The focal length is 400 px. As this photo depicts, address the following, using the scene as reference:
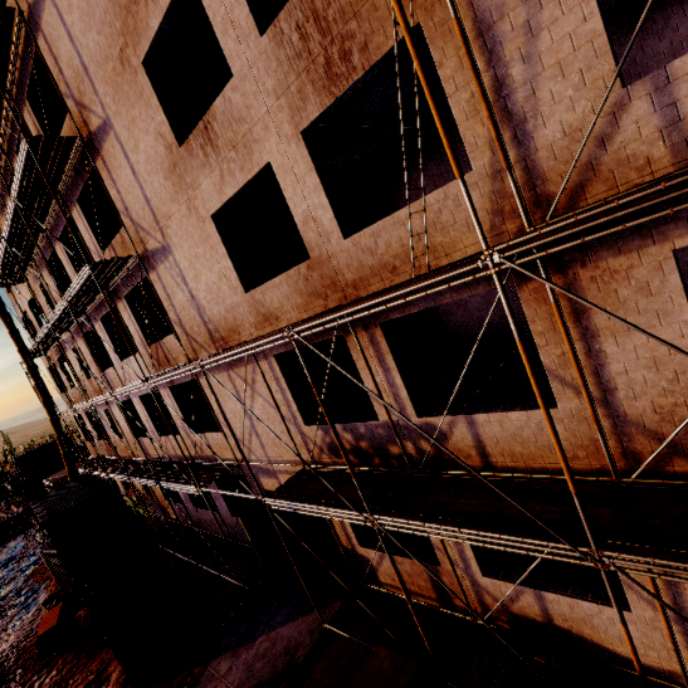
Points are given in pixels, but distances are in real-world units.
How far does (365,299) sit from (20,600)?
2848 cm

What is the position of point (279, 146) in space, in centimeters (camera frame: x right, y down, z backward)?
(-130, -403, -821)

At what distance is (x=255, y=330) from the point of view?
36.9 feet

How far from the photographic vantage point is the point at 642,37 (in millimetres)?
9681

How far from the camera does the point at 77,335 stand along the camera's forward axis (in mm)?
22716

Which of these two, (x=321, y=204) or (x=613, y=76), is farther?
(x=321, y=204)

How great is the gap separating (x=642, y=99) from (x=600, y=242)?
163cm

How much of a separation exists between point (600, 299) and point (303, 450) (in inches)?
350

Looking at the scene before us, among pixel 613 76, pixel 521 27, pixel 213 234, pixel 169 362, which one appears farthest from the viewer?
pixel 169 362

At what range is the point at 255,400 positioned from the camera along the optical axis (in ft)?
41.6

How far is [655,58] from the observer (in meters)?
9.66

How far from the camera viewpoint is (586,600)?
7.46 metres

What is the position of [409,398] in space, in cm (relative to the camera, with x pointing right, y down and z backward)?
(139, 114, -846)

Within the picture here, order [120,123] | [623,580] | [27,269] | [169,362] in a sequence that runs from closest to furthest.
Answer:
[623,580]
[120,123]
[169,362]
[27,269]

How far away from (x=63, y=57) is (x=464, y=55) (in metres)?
13.3

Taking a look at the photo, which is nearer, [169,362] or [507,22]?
[507,22]

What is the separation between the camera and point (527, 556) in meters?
10.3

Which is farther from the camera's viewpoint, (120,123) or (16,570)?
(16,570)

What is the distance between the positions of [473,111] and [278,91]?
13.3ft

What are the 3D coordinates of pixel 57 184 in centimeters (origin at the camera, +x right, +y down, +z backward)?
(-1070, -599, -1548)

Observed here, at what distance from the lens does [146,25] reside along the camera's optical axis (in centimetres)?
951

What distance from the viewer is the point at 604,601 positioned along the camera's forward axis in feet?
23.9

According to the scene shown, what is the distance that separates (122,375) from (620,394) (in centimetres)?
2076
